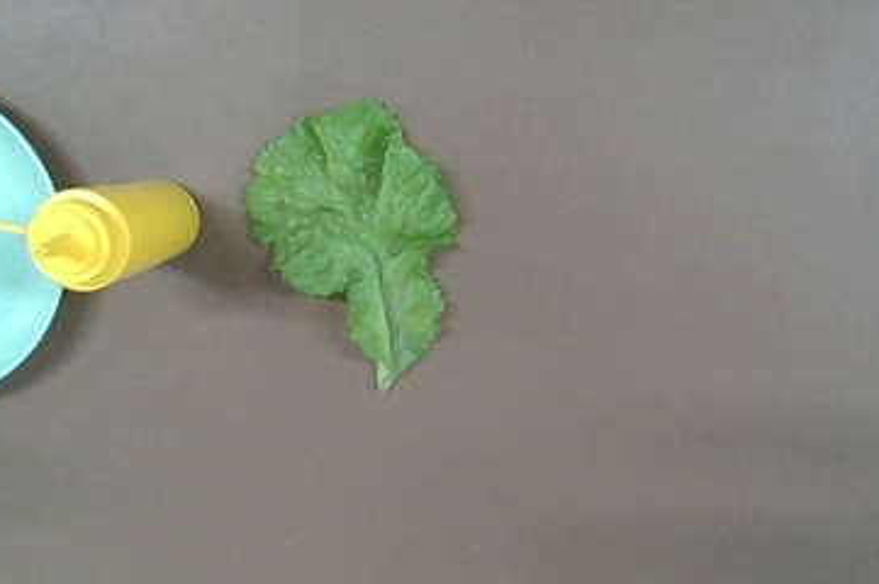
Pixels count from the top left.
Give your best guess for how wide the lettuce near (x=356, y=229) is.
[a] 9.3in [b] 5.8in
[b] 5.8in
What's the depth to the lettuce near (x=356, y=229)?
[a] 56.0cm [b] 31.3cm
[a] 56.0cm
